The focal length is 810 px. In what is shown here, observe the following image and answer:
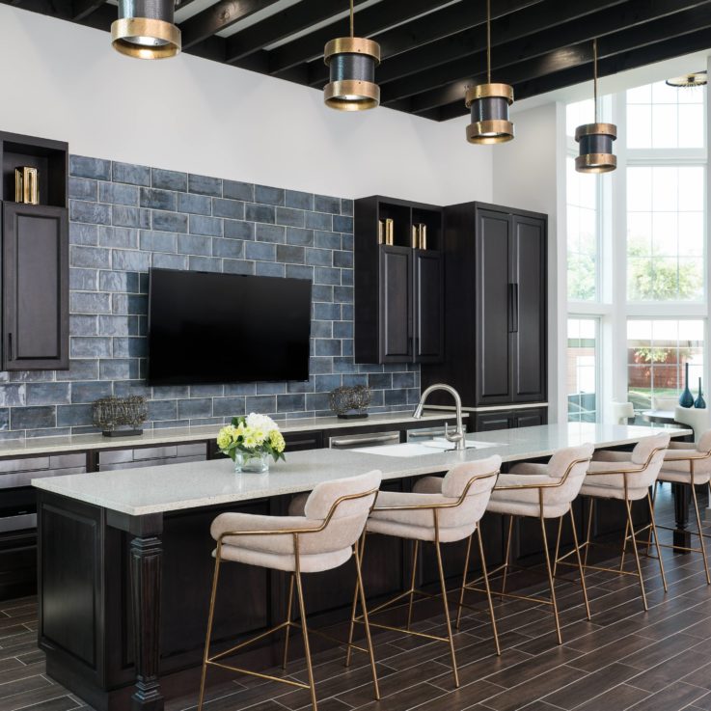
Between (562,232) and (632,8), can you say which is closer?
(632,8)

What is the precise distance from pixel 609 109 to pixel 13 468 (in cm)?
752

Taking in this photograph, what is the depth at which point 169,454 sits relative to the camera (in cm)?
523

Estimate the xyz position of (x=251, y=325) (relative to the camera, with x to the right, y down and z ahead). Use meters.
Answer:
(-0.80, -0.23, 6.26)

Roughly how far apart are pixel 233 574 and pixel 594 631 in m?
1.90

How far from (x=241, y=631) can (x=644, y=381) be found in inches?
283

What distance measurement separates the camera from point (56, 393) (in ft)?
17.4

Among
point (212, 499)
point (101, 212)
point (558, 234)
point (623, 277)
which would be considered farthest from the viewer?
point (623, 277)

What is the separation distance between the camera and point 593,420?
9078 millimetres

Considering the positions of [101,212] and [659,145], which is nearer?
[101,212]

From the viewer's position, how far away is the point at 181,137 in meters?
5.95

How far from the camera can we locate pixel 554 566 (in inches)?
188

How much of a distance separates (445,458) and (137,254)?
2778 mm

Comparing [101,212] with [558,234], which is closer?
[101,212]

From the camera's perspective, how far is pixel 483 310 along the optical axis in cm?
721

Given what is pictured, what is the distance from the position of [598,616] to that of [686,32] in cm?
415

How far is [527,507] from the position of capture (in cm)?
408

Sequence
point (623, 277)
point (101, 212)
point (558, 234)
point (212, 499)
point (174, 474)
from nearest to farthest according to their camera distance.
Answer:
point (212, 499), point (174, 474), point (101, 212), point (558, 234), point (623, 277)

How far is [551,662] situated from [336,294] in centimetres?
388

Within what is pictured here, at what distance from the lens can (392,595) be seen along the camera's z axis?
13.6 feet

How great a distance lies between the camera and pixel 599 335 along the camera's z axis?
917 centimetres

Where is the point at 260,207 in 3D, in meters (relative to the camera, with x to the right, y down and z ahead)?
(-0.74, -1.16, 6.39)

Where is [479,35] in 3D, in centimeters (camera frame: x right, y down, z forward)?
(92, -238, 605)
